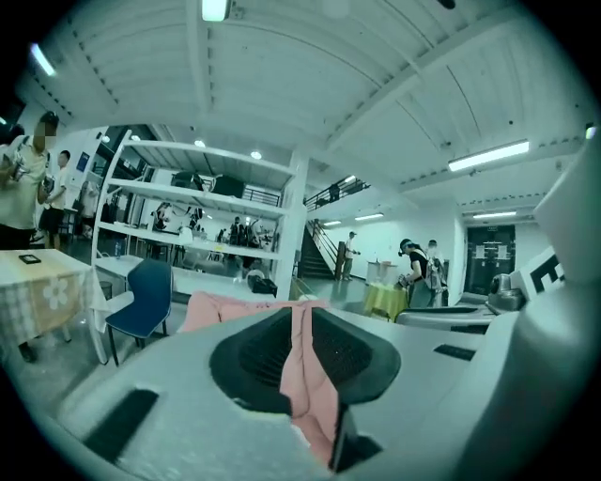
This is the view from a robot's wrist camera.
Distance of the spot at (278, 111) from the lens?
154 cm.
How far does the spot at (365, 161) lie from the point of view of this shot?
230 cm.
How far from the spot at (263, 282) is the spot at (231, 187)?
96 cm.
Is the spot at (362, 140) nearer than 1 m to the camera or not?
No.
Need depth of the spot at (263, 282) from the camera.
139 cm.
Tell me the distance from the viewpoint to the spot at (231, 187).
115 cm.
